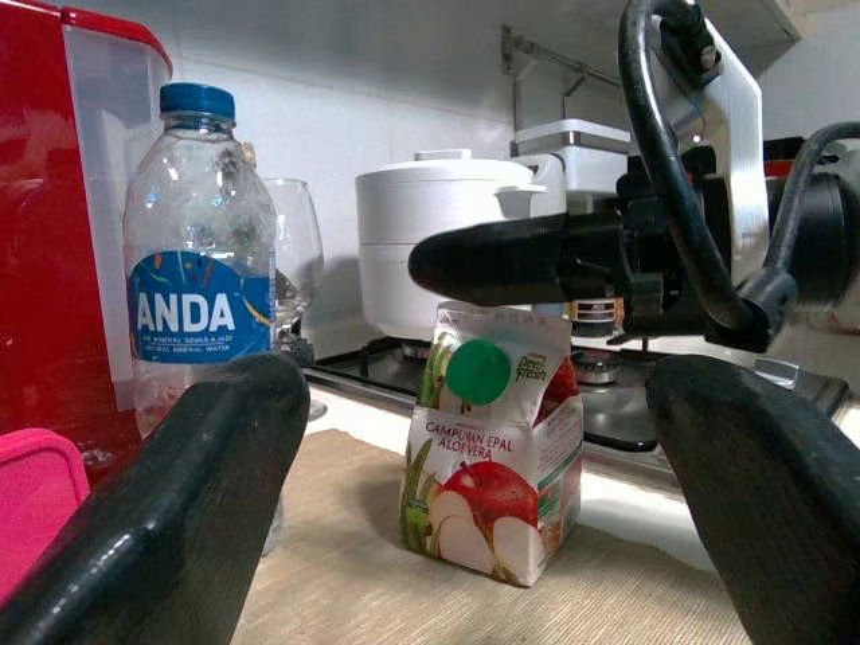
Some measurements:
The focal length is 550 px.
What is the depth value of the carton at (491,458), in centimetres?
Somewhere near 22.2 centimetres.

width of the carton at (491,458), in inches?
Something like 3.0 inches.

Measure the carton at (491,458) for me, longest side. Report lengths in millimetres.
Probably 111 millimetres.

